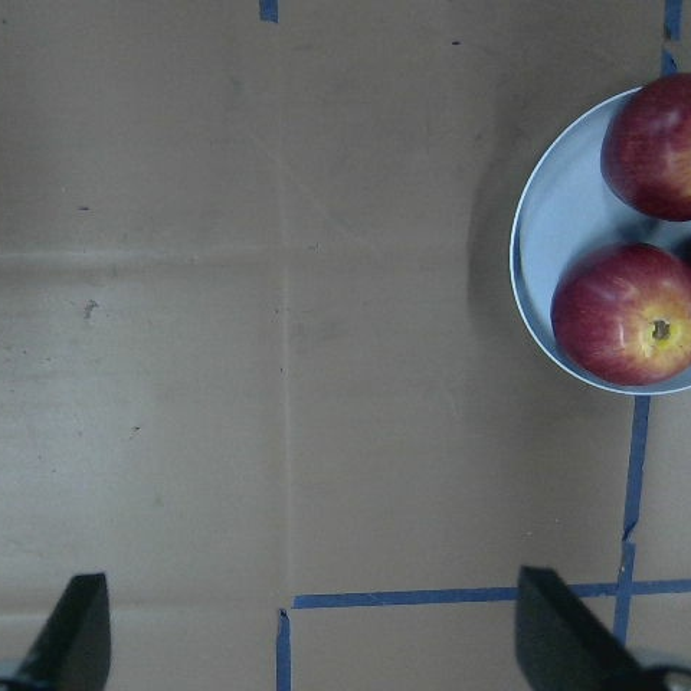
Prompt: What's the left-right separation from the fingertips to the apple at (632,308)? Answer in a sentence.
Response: Taken left-right from the claw, the apple at (632,308) is located 18.5 centimetres right.

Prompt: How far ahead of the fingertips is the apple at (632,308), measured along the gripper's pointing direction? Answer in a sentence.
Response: Depth-wise, along the approach, the apple at (632,308) lies in front of the fingers by 20.4 centimetres.

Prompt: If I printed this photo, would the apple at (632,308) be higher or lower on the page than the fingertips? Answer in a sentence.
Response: The apple at (632,308) is higher in the photo.

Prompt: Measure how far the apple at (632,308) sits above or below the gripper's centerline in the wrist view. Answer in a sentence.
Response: In the end effector frame, the vertical misalignment between the approach axis and the apple at (632,308) is 5.8 centimetres up.

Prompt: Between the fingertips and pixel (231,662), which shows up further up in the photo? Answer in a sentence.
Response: In the photo, the fingertips appear further up.

